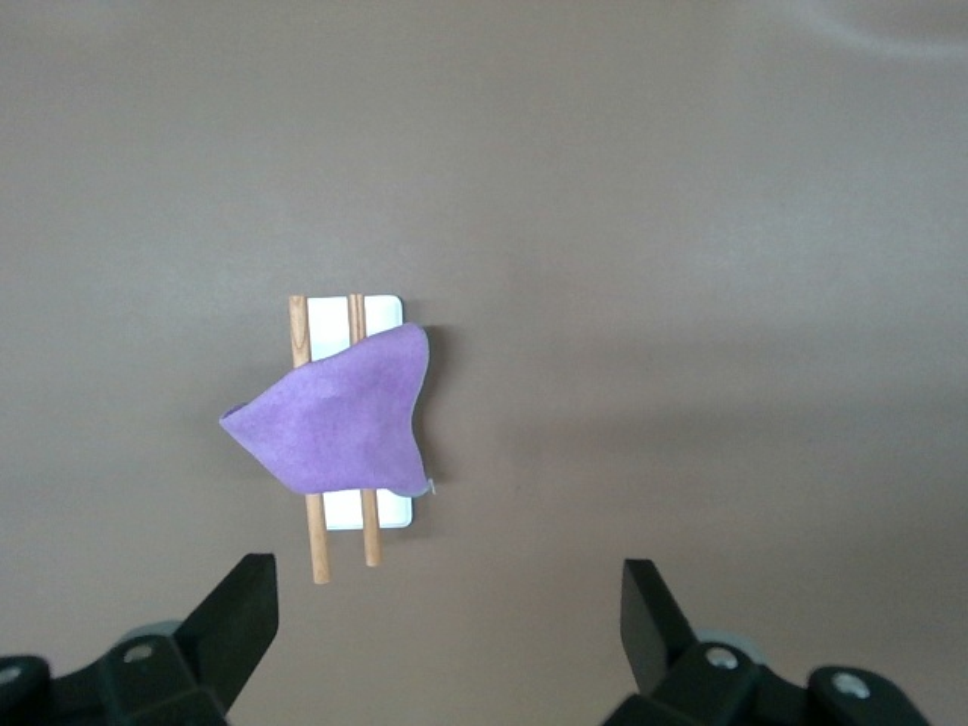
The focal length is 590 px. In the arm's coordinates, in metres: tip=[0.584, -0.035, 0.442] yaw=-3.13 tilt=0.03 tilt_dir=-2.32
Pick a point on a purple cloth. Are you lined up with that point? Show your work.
Purple cloth: at (330, 430)
Spot straight below the gripper: (470, 401)
Gap right in the picture ≈ -0.112 m
Gap up in the picture ≈ -0.006 m
Picture right, in the arm's axes = (cos(yaw), sin(yaw)) = (cos(-3.13), sin(-3.13)) = (-1.000, -0.012)
Picture up, in the arm's axes = (-sin(yaw), cos(yaw)) = (0.012, -1.000)
Move = gap right × picture right + gap up × picture up = -0.112 × (-1.000, -0.012) + (-0.006) × (0.012, -1.000) = (0.112, 0.007) m
Target = tip + move = (0.584, -0.035) + (0.112, 0.007) = (0.696, -0.028) m
Length of the move = √(0.112² + 0.007²) = 0.112 m
Lined up (within 0.02 m)? 0.112 ≥ 0.02, so no
